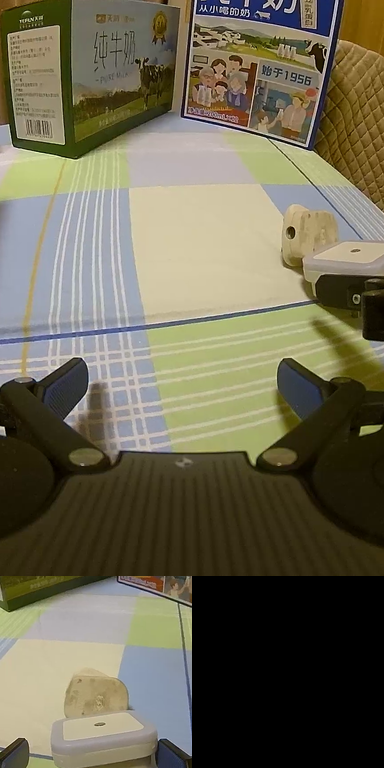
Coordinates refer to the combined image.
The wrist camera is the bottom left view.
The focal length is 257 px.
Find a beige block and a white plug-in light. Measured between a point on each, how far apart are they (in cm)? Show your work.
Beige block: at (96, 698), depth: about 19.7 cm
White plug-in light: at (101, 744), depth: about 12.1 cm
Gap in the image plane: about 1.8 cm
Depth gap = 19.7 - 12.1 = 7.6 cm
Total distance = sqrt(gap in the image plane^2 + depth gap^2) = sqrt(1.8^2 + 7.6^2) = 7.8 cm
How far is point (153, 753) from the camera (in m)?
0.128
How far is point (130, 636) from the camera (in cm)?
33.5
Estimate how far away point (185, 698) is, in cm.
24.2
